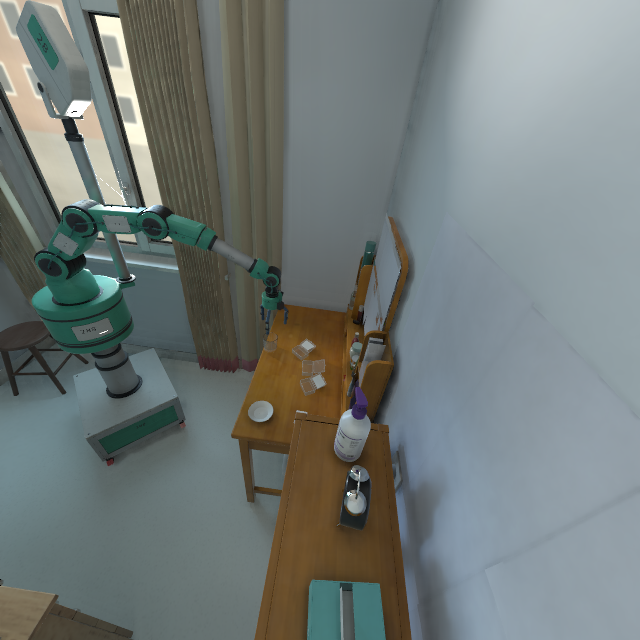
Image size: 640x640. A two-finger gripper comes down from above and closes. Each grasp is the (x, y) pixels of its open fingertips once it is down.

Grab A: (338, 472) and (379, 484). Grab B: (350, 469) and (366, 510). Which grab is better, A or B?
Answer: A

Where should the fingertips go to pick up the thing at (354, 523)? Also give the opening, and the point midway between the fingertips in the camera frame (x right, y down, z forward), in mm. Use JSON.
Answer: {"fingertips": [[339, 481], [377, 496]], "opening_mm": 74, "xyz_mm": [74, 326, 534]}

